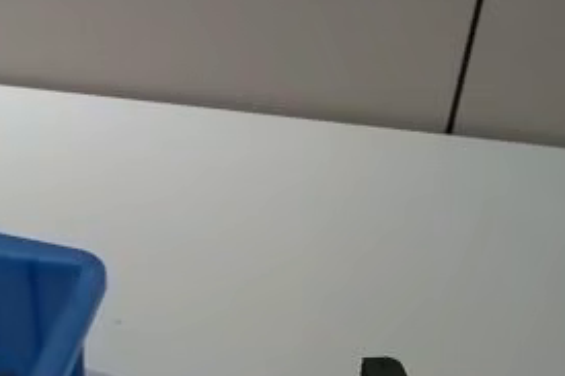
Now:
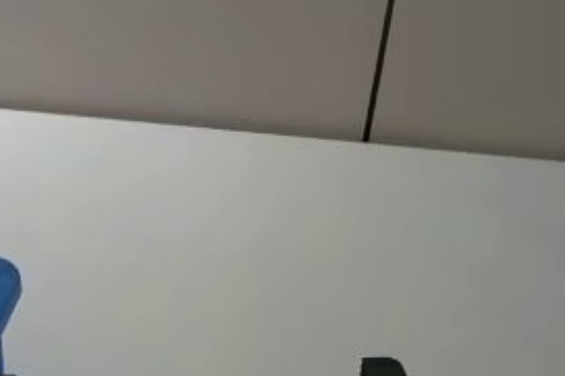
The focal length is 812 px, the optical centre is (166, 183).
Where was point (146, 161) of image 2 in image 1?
[221, 150]
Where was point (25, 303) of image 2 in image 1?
[110, 298]
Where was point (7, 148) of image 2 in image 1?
[78, 134]
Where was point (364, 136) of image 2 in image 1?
[448, 127]
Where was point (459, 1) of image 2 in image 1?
out of view
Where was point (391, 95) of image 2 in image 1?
[478, 85]
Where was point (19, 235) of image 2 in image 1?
[93, 224]
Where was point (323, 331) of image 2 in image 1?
[412, 333]
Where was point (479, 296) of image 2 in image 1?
out of view
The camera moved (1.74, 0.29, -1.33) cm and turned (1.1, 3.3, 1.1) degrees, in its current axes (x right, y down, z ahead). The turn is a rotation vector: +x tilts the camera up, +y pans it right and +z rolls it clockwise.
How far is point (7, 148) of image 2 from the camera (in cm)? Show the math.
Same point in image 1: (78, 134)
Lens distortion: small
With the camera's turn undone = (78, 134) rotated by (-1.1, -3.3, -1.1) degrees = (30, 151)
Disparity in x = 30 - 7 = 23 px
Pixels from centre = 30 - 166 = -136 px
Depth = (focal length * move right - pixels from centre * move ahead) / disparity = (812 * 1.74 - (-136) * (-1.33)) / 23 = (1412.88 - 180.88) / 23 = 1232 / 23 = 53.6 cm
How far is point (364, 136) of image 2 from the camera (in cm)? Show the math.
Same point in image 1: (448, 127)
Lens distortion: small
With the camera's turn undone = (448, 127) rotated by (-1.1, -3.3, -1.1) degrees = (395, 139)
Disparity in x = 395 - 364 = 31 px
Pixels from centre = 395 - 166 = 229 px
Depth = (focal length * move right - pixels from centre * move ahead) / disparity = (812 * 1.74 - 229 * (-1.33)) / 31 = (1412.88 - (-304.57)) / 31 = 1717.45 / 31 = 55.4 cm
